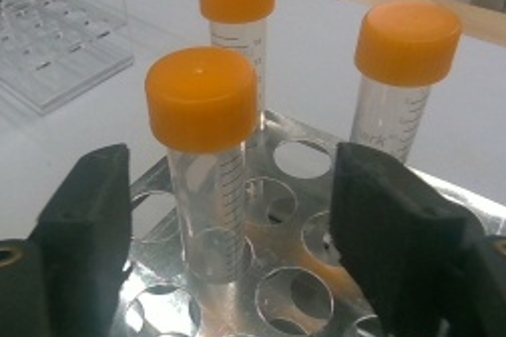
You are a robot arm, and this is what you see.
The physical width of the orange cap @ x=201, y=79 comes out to 2.0 cm.
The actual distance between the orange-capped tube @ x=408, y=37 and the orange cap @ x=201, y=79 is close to 4.8 cm.
